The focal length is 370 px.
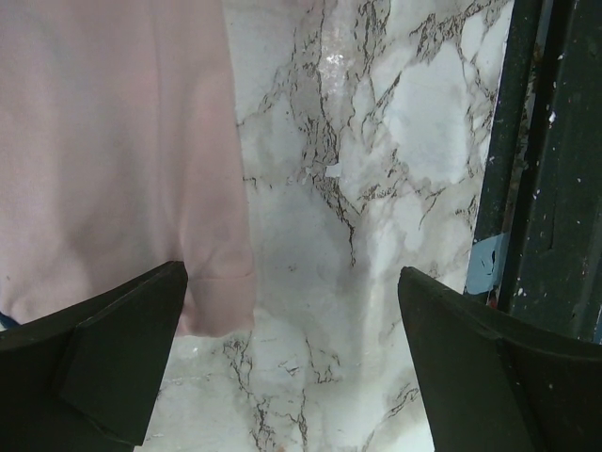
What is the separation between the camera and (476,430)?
0.08m

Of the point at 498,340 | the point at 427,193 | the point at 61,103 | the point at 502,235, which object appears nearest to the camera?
the point at 498,340

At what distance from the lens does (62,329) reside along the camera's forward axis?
8.1 cm

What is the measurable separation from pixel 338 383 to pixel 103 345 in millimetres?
125

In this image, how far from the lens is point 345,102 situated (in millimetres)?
150

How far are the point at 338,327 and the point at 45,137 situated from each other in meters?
0.14

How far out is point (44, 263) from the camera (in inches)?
5.46

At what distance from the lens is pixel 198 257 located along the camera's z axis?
14.9 cm

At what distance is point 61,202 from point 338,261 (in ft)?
0.37

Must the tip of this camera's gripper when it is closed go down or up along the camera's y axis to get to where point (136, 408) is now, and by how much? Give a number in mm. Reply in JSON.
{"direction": "down", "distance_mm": 34}

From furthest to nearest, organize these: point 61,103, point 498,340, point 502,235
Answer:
point 502,235, point 61,103, point 498,340

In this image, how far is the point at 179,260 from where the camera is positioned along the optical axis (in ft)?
0.49

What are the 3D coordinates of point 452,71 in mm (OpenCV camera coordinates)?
(63, -68, 155)

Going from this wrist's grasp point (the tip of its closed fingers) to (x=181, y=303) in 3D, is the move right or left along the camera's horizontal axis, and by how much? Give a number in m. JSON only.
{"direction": "left", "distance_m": 0.042}

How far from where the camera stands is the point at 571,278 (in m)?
0.20

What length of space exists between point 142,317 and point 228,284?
4.7cm

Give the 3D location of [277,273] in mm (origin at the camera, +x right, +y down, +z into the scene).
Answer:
(-11, 19, 163)

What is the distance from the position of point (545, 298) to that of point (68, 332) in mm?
218

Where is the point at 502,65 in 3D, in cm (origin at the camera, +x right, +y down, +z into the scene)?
(8.7, -7.2, 15.9)

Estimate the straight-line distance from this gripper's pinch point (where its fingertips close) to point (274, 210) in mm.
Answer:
28

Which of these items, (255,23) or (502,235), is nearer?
(255,23)

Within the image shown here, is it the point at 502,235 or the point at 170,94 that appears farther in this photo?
the point at 502,235

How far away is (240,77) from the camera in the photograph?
0.459 feet

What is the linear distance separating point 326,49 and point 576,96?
0.12 m

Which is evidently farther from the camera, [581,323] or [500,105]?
[581,323]

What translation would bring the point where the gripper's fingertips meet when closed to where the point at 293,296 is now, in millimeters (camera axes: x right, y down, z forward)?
(2, 11, 18)

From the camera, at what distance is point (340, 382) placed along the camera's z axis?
184mm
